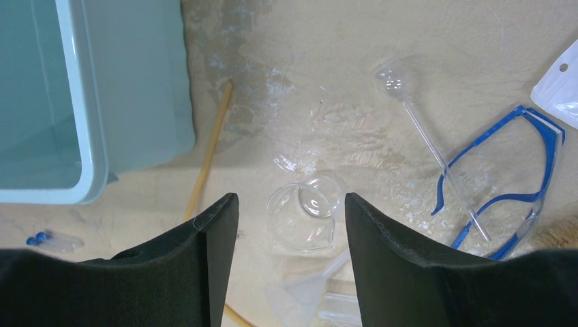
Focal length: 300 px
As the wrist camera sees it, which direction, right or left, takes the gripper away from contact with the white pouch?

left

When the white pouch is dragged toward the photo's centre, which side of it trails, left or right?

right

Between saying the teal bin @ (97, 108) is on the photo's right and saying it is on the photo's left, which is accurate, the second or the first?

the second

